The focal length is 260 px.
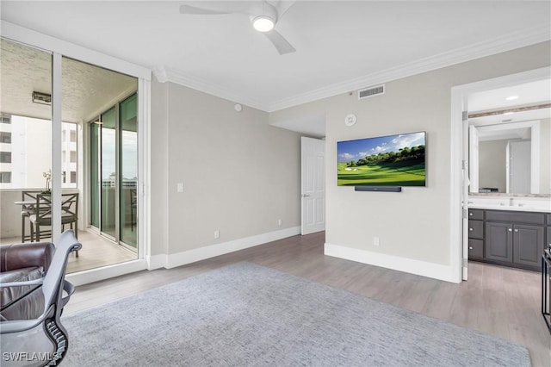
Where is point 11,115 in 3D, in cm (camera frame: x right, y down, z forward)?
(-301, -77, 292)

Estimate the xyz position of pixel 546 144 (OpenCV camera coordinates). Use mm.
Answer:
(4227, -612, 4008)

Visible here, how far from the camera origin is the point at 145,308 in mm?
2510

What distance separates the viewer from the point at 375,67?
3.56 meters

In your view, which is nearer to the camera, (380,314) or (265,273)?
(380,314)

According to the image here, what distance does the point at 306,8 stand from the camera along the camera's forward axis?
2348 mm

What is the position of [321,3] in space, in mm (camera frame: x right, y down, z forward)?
(409, -1600, 2277)

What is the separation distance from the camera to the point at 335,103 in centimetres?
426

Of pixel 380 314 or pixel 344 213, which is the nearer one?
pixel 380 314

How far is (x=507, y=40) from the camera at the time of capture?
2.79 meters

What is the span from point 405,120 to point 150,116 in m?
3.60

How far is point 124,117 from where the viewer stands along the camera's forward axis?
169 inches

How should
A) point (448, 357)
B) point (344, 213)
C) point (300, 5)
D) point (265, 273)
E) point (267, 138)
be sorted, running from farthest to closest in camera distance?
point (267, 138), point (344, 213), point (265, 273), point (300, 5), point (448, 357)

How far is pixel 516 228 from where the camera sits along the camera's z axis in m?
3.64

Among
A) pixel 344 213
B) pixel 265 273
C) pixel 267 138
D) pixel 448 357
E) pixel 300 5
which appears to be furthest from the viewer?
pixel 267 138

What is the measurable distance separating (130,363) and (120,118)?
153 inches

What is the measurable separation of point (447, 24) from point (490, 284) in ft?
9.89

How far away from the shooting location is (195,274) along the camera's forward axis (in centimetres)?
347

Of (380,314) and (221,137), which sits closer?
(380,314)

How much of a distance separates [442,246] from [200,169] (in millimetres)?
3611

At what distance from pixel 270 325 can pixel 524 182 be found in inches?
184

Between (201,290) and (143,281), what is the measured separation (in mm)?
888

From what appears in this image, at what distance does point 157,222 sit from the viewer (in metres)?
3.73
